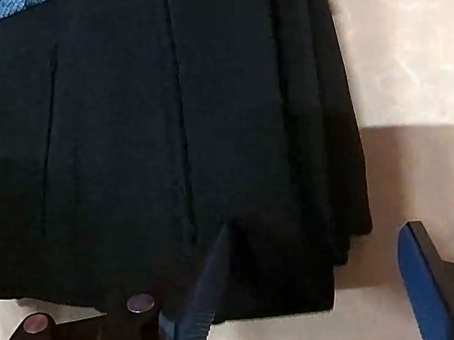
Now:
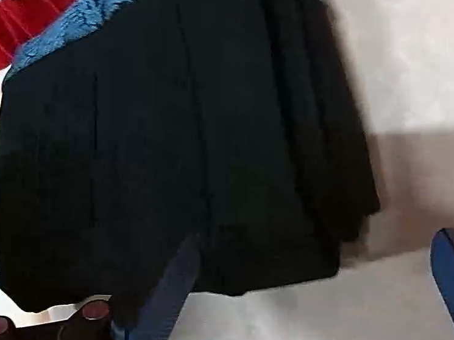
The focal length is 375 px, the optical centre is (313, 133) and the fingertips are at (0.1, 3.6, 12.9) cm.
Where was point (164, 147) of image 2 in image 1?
[138, 138]
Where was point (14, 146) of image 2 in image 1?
out of view
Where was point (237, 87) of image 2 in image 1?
[234, 75]
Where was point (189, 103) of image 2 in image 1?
[173, 87]
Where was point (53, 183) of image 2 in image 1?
[2, 167]
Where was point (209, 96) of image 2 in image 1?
[199, 81]
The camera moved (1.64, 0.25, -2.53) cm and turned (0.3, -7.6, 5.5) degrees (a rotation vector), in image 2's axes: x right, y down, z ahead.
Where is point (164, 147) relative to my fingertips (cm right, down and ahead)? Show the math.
Same point in image 1: (138, 138)
Lens distortion: too large to triangulate
Estimated depth ≈ 16.2 cm
Right of the camera ≈ -6.9 cm
Down from the camera ≈ 0.6 cm
Offset = (right, down, depth) − fingertips = (-6.9, 0.6, 16.2) − (0.1, 3.6, 12.9) = (-7.0, -3.0, 3.3) cm
Is that point where the fingertips would close? no
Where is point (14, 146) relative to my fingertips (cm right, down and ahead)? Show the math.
Same point in image 1: out of view, so can't triangulate
Estimated depth ≈ 19.1 cm
Right of the camera ≈ -20.0 cm
Down from the camera ≈ 0.9 cm
Offset = (right, down, depth) − fingertips = (-20.0, 0.9, 19.1) − (0.1, 3.6, 12.9) = (-20.1, -2.7, 6.2) cm
Is that point where the fingertips would close? no
